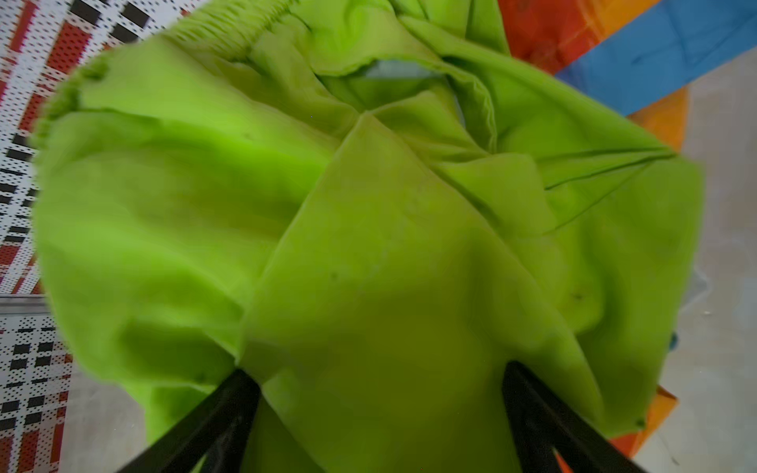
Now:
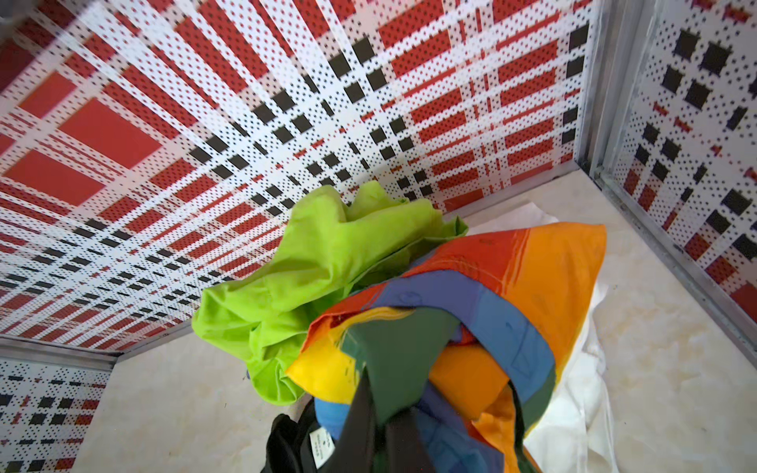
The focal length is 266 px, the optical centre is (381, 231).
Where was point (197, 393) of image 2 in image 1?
hidden
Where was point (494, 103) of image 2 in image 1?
out of view
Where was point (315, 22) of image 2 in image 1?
out of view
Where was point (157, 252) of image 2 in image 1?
[12, 141]
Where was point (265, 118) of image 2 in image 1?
out of view
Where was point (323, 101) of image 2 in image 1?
out of view
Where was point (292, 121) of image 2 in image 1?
out of view
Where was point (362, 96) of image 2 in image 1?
out of view
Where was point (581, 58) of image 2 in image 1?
out of view
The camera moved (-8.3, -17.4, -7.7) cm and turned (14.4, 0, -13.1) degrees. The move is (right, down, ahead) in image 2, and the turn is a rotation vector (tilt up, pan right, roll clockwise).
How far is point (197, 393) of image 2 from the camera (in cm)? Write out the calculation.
Match in image 1: hidden, so can't triangulate
Estimated depth ~ 51.2 cm
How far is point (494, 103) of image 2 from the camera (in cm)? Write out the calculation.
Match in image 1: out of view, so can't triangulate
Estimated depth ~ 35.3 cm
